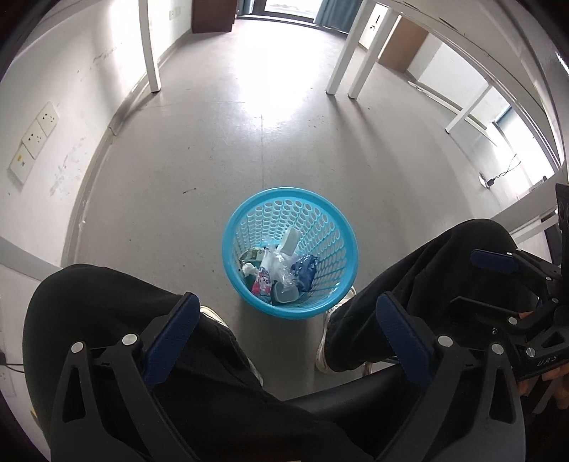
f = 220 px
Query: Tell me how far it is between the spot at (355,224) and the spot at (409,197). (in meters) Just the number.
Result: 0.36
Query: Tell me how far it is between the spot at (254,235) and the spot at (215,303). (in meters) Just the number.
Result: 0.22
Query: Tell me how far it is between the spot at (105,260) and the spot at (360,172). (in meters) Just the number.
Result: 1.02
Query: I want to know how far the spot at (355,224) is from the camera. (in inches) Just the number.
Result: 30
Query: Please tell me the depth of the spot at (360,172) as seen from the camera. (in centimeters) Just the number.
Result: 86
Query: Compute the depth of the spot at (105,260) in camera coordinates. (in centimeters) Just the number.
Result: 53
